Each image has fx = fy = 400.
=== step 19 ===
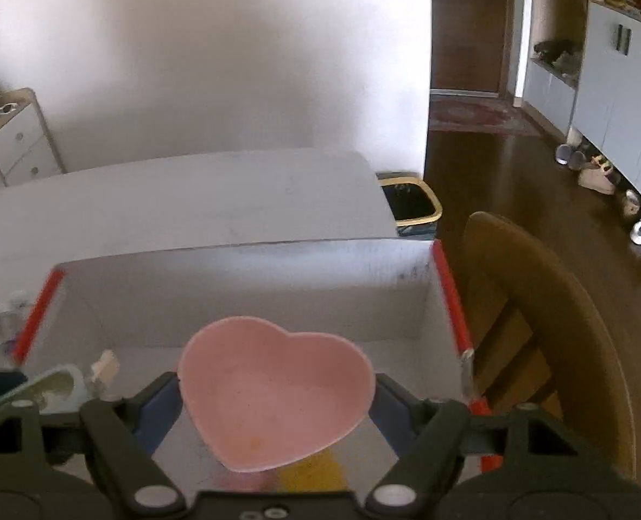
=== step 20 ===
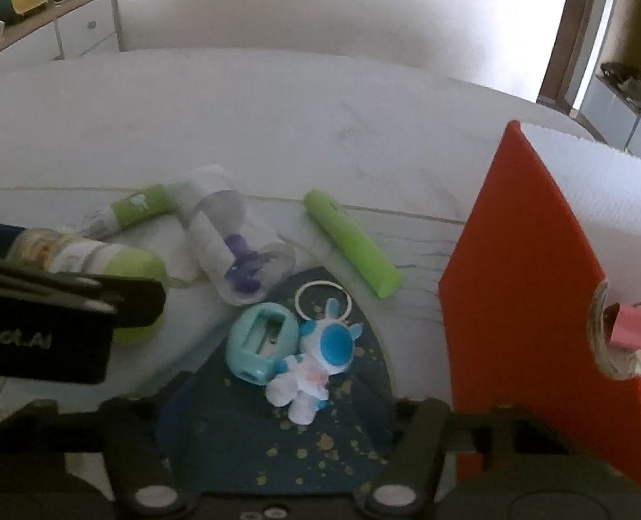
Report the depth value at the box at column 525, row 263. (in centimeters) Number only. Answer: 13.0
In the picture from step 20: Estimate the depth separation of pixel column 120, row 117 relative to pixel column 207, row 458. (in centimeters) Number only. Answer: 17.9
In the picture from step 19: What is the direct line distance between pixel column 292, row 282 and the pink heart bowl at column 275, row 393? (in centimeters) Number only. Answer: 14.6
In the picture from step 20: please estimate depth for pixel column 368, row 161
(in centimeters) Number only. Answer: 30.2
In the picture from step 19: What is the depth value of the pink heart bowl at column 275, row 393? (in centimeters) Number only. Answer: 13.6
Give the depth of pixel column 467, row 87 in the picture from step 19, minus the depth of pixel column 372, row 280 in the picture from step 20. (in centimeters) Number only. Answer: 235.1
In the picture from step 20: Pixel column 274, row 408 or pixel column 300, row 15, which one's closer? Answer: pixel column 274, row 408
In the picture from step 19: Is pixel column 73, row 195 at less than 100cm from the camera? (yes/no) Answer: Yes.
